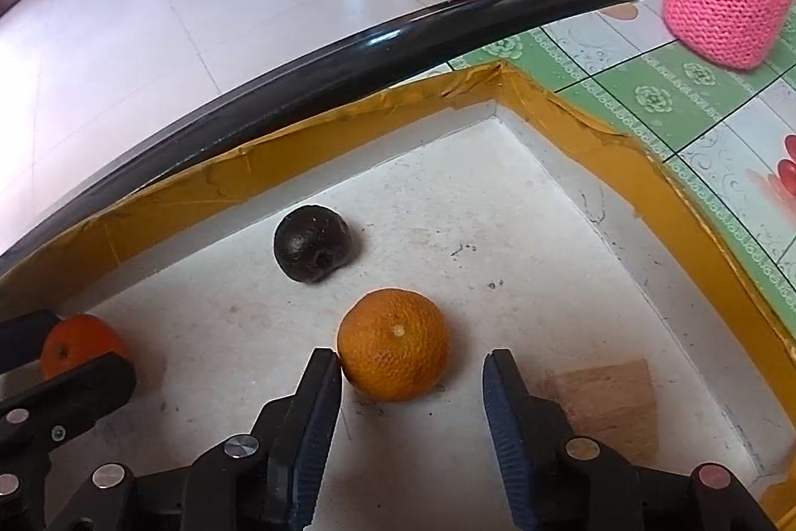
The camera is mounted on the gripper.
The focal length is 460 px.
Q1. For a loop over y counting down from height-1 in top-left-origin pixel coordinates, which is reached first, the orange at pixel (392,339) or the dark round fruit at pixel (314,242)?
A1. the orange

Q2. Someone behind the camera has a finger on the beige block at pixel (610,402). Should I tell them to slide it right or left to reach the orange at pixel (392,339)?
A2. left

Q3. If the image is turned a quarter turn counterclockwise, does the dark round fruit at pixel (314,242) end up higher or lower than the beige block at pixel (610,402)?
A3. lower

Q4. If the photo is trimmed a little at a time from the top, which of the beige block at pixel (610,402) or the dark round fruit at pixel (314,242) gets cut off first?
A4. the dark round fruit

